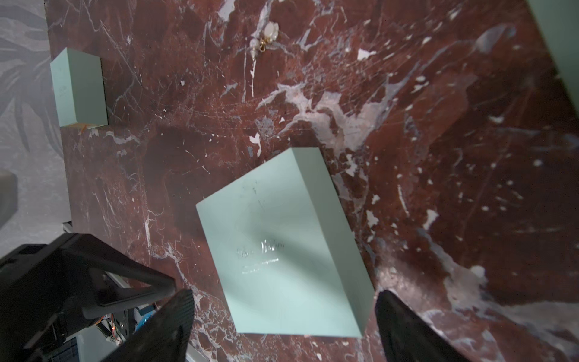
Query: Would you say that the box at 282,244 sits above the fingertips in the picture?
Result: yes
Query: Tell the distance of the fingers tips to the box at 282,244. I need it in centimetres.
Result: around 2.6 cm
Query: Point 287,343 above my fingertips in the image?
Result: no
